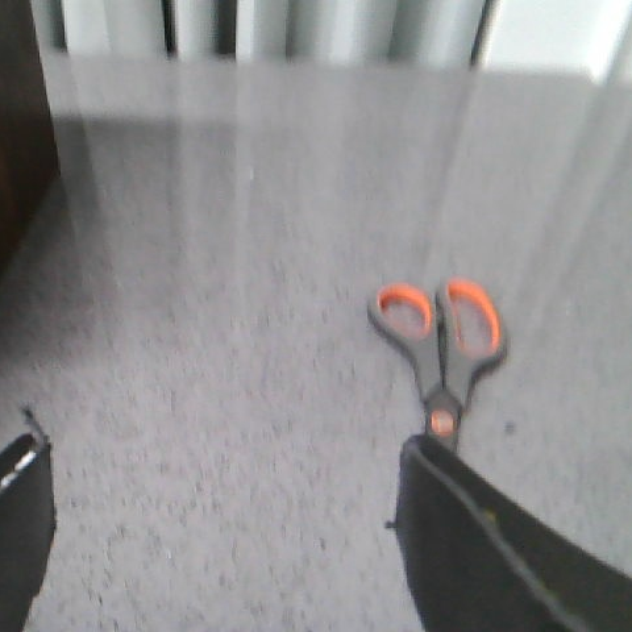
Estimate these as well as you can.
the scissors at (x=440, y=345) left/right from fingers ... right: 12.1 centimetres
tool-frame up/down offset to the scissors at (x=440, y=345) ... down: 8.3 centimetres
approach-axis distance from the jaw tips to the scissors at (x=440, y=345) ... 23.8 centimetres
